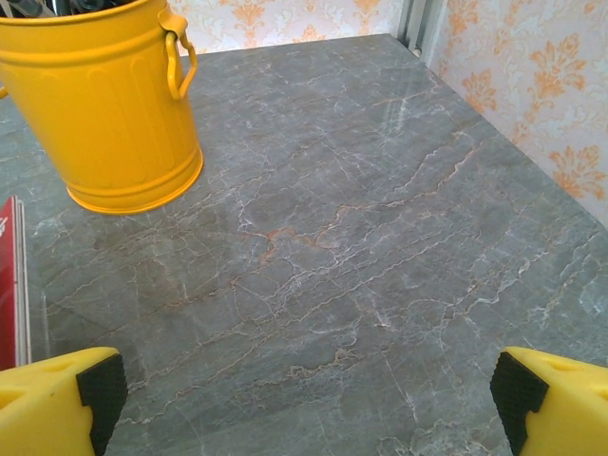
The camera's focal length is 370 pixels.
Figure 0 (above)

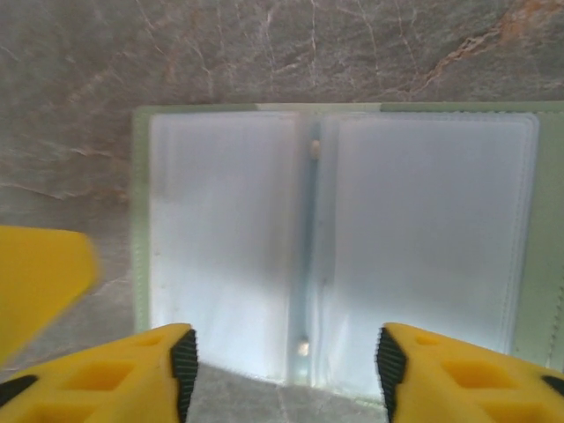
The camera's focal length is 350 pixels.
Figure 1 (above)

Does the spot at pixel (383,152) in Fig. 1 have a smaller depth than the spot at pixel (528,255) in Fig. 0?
Yes.

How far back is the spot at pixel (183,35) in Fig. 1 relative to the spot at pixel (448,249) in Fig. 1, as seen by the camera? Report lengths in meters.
Around 0.029 m.

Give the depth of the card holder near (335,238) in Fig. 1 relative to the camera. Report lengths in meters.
Around 0.116 m.

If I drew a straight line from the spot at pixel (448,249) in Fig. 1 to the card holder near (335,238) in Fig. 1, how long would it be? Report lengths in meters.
Around 0.035 m.

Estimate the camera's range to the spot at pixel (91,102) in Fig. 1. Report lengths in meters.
Around 0.156 m.

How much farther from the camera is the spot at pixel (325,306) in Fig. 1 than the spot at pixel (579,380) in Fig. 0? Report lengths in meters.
0.048 m.

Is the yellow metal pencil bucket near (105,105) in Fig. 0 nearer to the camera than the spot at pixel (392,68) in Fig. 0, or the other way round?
The yellow metal pencil bucket near (105,105) in Fig. 0.

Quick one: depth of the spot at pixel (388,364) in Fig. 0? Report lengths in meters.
Around 0.176 m.

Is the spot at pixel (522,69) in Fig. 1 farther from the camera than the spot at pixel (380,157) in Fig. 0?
No.

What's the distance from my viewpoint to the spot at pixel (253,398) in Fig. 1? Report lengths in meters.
Around 0.143 m.

